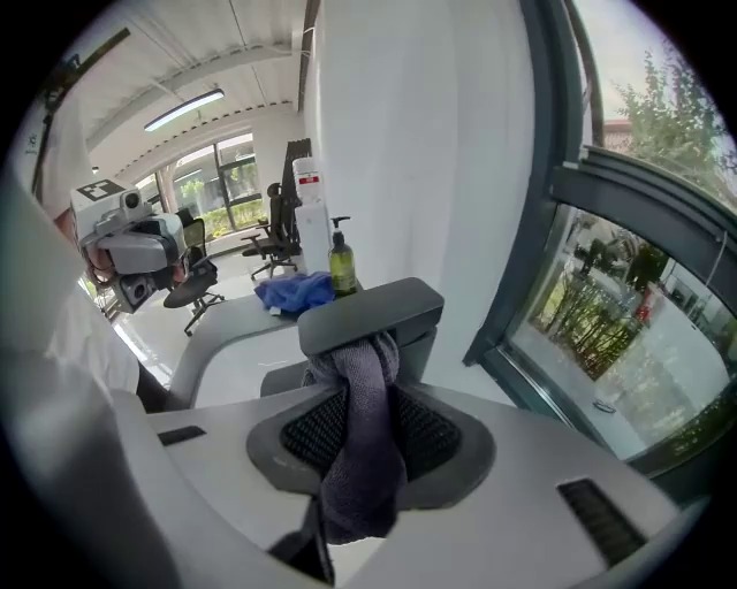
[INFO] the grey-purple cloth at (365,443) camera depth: 8.9 centimeters
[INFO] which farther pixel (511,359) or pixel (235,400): Pixel (511,359)
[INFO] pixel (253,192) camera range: 297.8 centimeters
